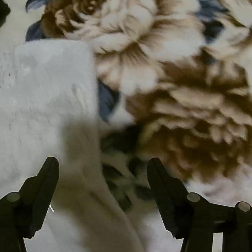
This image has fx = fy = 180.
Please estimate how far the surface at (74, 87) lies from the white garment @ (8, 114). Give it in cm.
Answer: about 10.2 cm
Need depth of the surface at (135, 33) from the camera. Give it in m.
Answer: about 0.188 m
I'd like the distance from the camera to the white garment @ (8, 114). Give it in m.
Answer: about 0.206 m
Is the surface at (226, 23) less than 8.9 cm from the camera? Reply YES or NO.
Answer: NO
